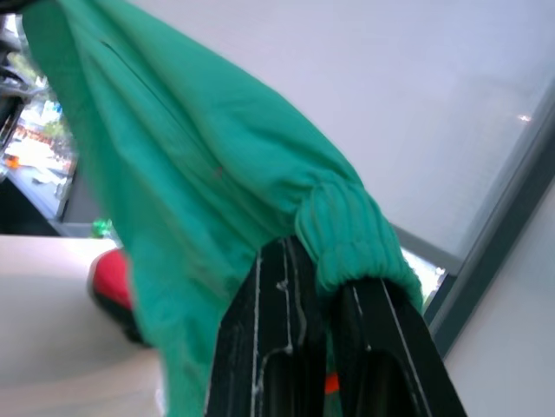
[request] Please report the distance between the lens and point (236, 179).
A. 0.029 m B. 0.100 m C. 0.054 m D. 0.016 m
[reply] B
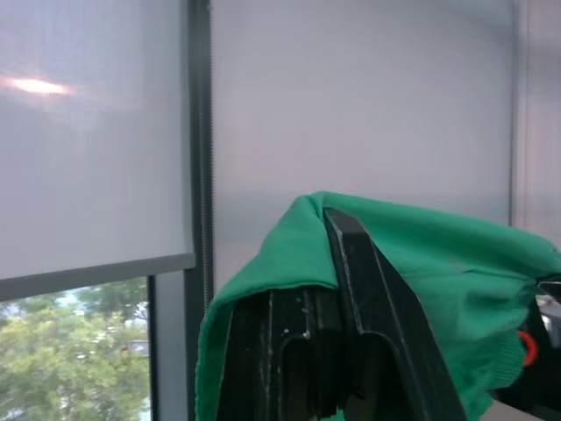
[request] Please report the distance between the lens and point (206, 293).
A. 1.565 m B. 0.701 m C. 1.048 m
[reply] B
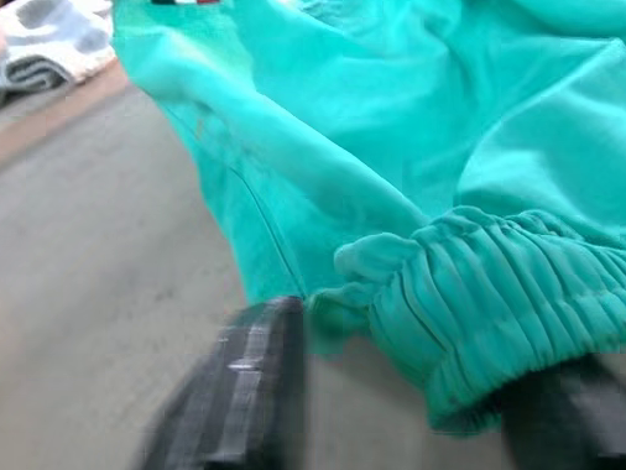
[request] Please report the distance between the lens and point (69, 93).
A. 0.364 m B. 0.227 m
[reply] A
